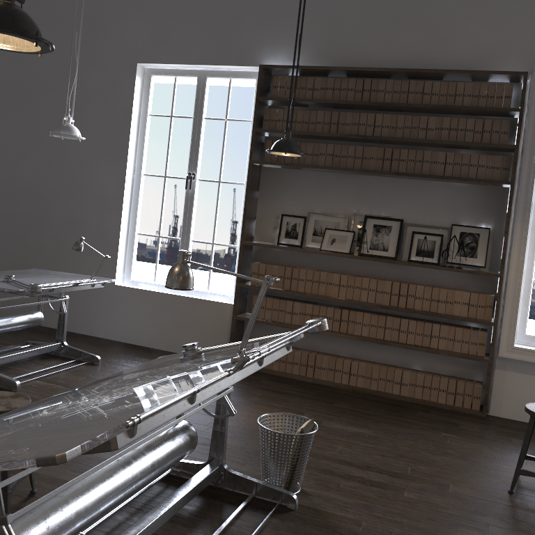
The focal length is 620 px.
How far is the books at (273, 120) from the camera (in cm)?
617.7
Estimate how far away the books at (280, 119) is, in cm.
615.1
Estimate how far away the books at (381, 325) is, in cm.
582.4
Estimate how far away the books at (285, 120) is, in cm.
612.9
